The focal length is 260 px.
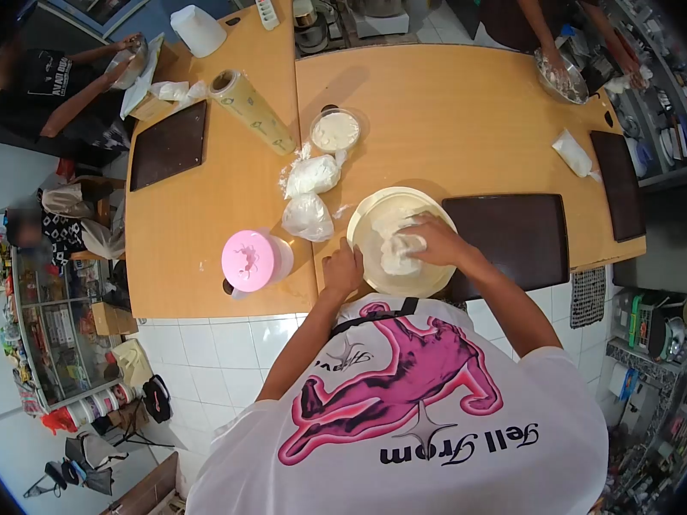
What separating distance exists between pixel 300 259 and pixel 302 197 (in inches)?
6.17

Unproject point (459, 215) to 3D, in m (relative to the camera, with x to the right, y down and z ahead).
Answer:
(0.465, -0.171, 0.978)

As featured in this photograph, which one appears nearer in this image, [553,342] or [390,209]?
[553,342]

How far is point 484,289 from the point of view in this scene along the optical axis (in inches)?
15.02

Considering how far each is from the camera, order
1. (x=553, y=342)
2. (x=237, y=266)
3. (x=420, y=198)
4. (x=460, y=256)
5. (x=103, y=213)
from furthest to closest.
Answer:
(x=103, y=213) → (x=420, y=198) → (x=237, y=266) → (x=460, y=256) → (x=553, y=342)

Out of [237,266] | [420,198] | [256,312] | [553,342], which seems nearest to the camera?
[553,342]

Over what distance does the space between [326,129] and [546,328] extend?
2.014ft

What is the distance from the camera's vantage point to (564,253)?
527 mm

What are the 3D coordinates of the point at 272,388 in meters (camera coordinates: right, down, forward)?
(-0.112, 0.208, 0.370)

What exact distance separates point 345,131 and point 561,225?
2.041 feet

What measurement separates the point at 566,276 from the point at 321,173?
699mm

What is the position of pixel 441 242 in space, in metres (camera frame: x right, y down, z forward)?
(0.171, -0.027, 0.438)

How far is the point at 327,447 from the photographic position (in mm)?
187

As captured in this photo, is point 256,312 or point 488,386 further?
point 256,312

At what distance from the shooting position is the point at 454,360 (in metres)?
0.288

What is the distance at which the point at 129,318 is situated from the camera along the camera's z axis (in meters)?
1.486

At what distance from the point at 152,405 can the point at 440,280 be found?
229.4cm

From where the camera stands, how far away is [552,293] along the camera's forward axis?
1181mm

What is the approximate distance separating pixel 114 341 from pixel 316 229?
7.071 feet

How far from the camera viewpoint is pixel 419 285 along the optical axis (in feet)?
1.824

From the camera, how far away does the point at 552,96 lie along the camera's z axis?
1.711ft

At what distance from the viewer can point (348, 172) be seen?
612 mm

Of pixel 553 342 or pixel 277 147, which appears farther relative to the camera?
pixel 277 147
